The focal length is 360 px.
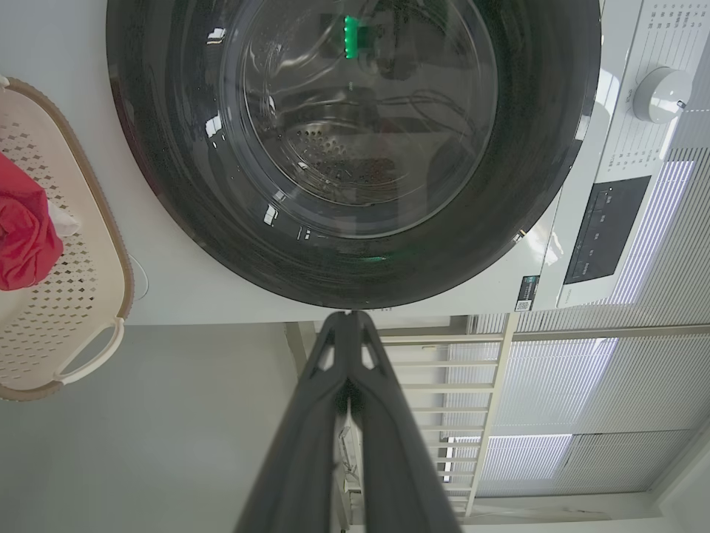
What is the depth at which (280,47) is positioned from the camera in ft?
1.286

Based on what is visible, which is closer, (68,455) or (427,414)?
(68,455)

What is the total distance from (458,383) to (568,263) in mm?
1641

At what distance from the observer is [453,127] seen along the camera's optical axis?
40.9 cm

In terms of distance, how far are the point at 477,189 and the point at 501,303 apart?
197 mm

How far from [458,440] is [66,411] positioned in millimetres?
2200

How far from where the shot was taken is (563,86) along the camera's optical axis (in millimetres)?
331

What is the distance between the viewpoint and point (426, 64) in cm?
38.5

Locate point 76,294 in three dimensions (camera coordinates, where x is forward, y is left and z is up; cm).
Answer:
(46.7, 36.4, -3.7)

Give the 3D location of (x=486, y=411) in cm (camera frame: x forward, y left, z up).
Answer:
(209.6, -76.3, -84.6)

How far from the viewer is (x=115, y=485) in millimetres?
602

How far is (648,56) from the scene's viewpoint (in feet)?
1.134

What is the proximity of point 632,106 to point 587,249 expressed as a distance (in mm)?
182

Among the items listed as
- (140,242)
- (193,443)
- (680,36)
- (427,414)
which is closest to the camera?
(680,36)

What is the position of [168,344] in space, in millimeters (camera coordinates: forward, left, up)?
(782, 403, -170)

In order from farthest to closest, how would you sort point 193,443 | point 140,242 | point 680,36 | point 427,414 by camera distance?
point 427,414, point 193,443, point 140,242, point 680,36

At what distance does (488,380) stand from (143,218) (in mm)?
1909

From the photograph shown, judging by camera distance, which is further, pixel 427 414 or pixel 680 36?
pixel 427 414

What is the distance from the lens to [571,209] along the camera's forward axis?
0.439 m

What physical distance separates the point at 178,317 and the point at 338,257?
290 millimetres

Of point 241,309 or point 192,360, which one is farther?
point 192,360

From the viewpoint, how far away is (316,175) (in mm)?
462

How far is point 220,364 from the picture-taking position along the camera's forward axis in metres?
1.025
